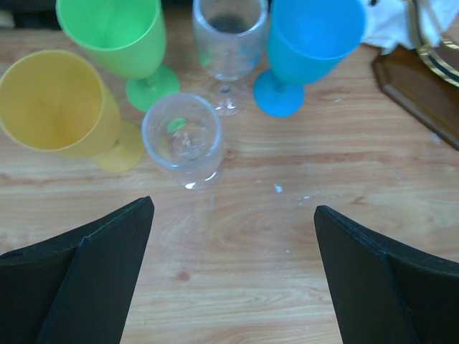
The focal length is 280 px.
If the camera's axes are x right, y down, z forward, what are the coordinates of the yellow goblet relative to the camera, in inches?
(-7.0, -2.6, 11.2)
